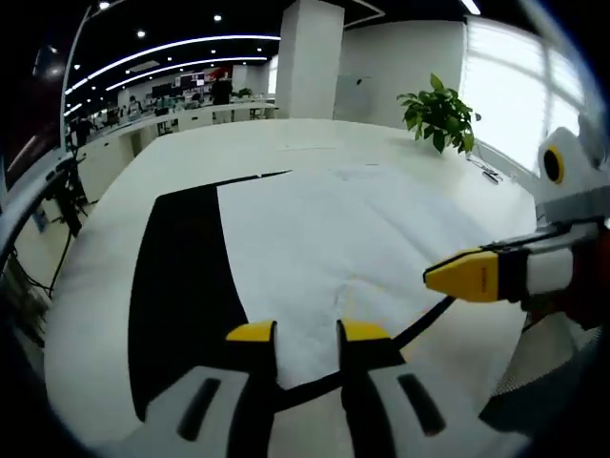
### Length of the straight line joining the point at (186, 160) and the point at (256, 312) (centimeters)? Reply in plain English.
The segment joining the point at (186, 160) and the point at (256, 312) has a length of 42.9 centimeters.

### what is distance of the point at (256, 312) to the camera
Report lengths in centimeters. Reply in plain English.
Measured from the camera, the point at (256, 312) is 14.0 centimeters away.

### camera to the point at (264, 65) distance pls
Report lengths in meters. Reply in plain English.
From the lens, the point at (264, 65) is about 4.997 meters away.

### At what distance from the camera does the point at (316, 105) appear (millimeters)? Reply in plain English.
In this image, the depth of the point at (316, 105) is roughly 2552 millimeters.

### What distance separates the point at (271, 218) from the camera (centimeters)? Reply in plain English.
The distance between the lens and the point at (271, 218) is 23.4 centimeters.

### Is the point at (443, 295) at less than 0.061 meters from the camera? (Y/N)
N

